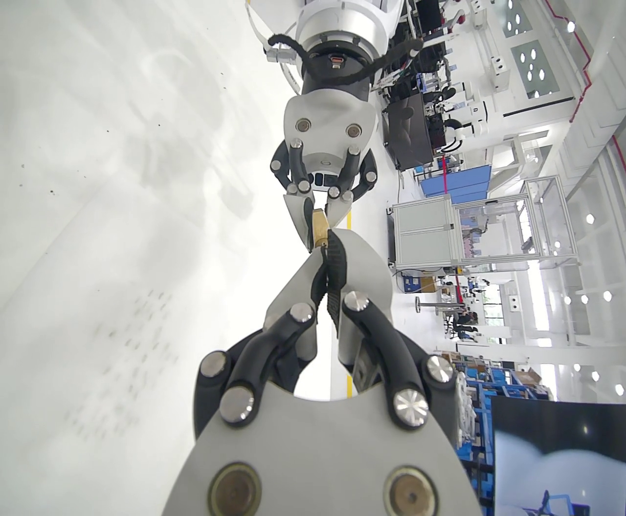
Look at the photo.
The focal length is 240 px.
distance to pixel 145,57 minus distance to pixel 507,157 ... -7.3 metres.
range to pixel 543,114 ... 6.0 metres.
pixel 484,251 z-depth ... 2.8 metres.
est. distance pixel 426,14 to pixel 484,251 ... 4.4 metres.
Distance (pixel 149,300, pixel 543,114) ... 9.7 metres.
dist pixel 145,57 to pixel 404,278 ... 3.8 metres.
